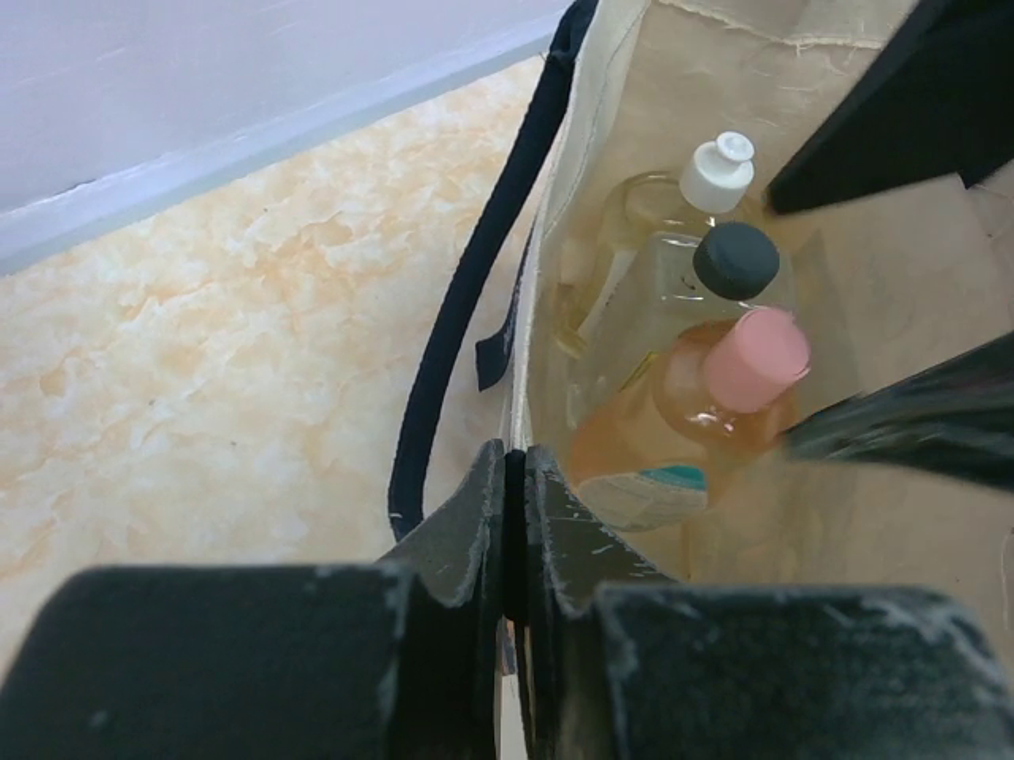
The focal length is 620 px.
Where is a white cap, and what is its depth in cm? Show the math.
Position in the image: (716, 178)
Opposite edges: (692, 156), (747, 187)
Span in the image = √((747 - 692)² + (187 - 156)²) = 63 px
Actual span ≈ 2.9 cm
Depth = focal length × actual span / span in the image = 620 × 2.9 / 63 = 28.5 cm
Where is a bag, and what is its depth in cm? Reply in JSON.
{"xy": [903, 281], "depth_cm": 25.9}
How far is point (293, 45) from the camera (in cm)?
45.6
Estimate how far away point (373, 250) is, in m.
0.45
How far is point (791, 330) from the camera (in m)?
0.22
